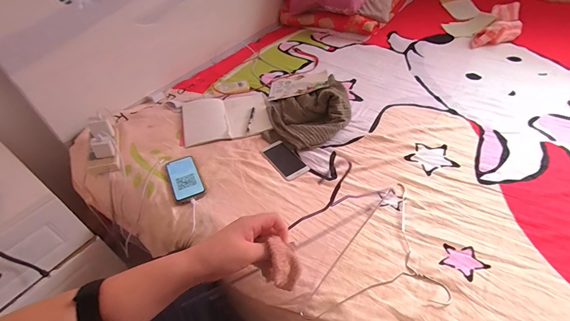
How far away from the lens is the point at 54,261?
0.691 m

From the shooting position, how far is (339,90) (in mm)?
959

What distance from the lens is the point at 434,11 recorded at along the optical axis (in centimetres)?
138.3

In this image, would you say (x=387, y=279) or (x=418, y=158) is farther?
(x=418, y=158)

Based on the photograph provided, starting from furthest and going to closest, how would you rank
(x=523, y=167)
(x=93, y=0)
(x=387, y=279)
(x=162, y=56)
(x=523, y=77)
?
1. (x=162, y=56)
2. (x=523, y=77)
3. (x=93, y=0)
4. (x=523, y=167)
5. (x=387, y=279)

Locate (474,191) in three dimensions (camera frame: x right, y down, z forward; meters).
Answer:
(0.451, 0.073, 0.701)

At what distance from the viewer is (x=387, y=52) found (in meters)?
1.171

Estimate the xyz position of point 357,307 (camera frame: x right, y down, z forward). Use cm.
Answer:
(13.0, 26.5, 53.1)

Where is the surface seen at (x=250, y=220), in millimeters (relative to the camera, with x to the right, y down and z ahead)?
(-45, 78, 383)

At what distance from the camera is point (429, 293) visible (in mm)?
542

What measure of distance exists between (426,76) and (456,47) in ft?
0.864

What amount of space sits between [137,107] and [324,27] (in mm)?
850

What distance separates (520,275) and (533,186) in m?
0.247

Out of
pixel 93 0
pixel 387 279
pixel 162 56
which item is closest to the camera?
pixel 387 279

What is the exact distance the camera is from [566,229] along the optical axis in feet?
1.981

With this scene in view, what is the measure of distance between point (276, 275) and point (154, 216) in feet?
1.500

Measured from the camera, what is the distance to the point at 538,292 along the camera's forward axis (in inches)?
20.84

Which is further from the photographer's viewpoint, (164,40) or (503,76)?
(164,40)

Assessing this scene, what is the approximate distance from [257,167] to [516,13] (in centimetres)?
131.7

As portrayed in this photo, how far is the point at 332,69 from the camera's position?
1120mm

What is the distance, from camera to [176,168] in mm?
796

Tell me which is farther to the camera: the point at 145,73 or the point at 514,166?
the point at 145,73

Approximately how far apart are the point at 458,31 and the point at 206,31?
106.0 centimetres
